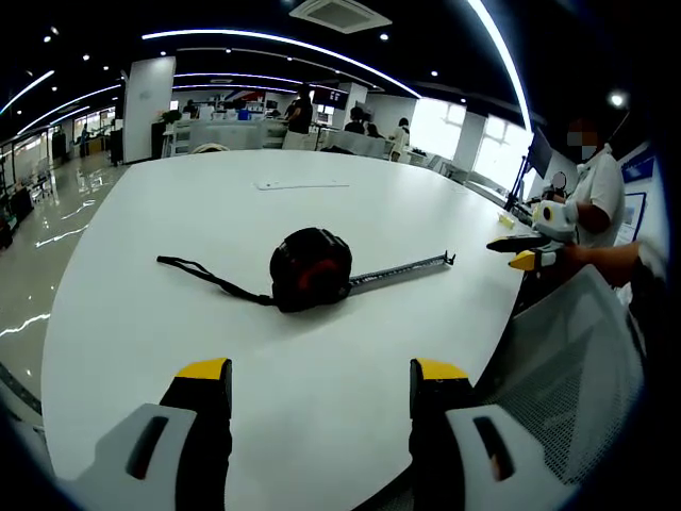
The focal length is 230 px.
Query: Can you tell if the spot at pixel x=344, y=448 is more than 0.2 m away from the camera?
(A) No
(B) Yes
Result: A
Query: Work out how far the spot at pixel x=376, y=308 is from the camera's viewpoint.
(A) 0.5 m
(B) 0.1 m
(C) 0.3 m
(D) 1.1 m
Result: C
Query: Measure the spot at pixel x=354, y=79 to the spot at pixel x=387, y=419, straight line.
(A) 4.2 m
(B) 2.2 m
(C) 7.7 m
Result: C
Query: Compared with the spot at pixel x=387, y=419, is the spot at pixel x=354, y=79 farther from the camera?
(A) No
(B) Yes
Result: B
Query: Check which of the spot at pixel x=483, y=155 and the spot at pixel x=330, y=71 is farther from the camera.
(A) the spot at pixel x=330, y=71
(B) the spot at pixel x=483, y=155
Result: A
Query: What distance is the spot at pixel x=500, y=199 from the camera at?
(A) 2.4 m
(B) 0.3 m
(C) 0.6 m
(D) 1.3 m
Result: A
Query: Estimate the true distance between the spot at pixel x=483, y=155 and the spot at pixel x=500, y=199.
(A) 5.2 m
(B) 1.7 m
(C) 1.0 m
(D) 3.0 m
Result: D
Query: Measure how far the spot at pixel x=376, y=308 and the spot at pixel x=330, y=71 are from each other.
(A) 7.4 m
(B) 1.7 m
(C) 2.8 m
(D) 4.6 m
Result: A
